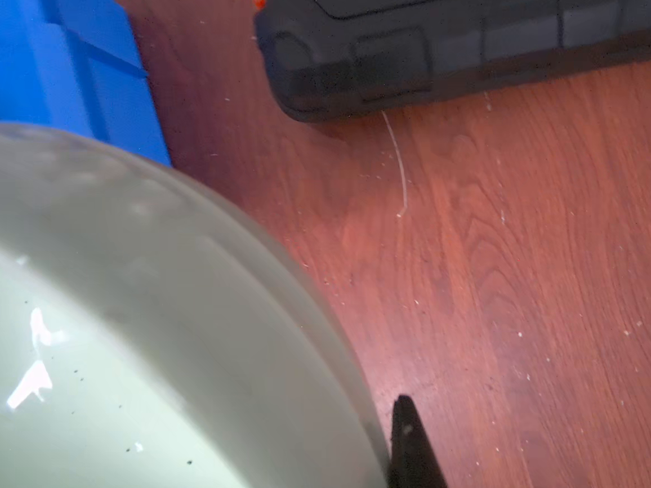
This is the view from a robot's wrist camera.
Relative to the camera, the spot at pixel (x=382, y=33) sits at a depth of seven inches.
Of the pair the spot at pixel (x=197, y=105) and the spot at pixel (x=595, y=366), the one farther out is the spot at pixel (x=197, y=105).
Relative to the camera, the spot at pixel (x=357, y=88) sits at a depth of eight inches.
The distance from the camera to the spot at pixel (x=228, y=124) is eleven inches.
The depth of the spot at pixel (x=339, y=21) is seven inches.
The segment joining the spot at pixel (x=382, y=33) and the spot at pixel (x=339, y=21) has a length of one inch.
